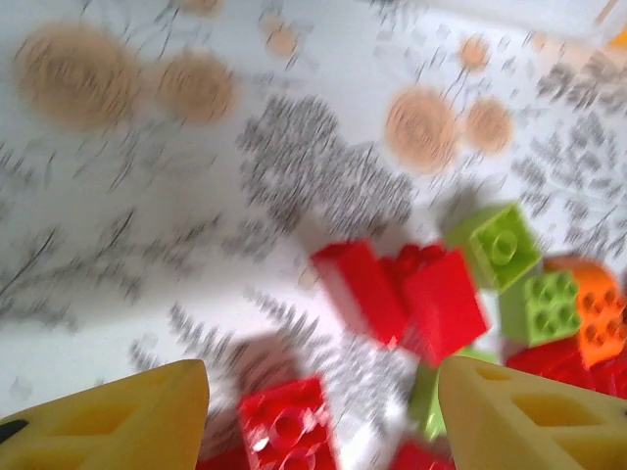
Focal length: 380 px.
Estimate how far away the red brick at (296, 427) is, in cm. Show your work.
Actual size ≈ 3.4 cm
Edge pixels: (242, 436), (330, 422)
Size in pixels = sqrt((330 - 242)^2 + (436 - 422)^2) = 89 px
Distance = focal length * actual size / size in pixels = 380 * 3.4 / 89 = 14.5 cm
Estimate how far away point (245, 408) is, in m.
0.14
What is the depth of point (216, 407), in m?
0.15
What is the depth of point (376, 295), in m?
0.14
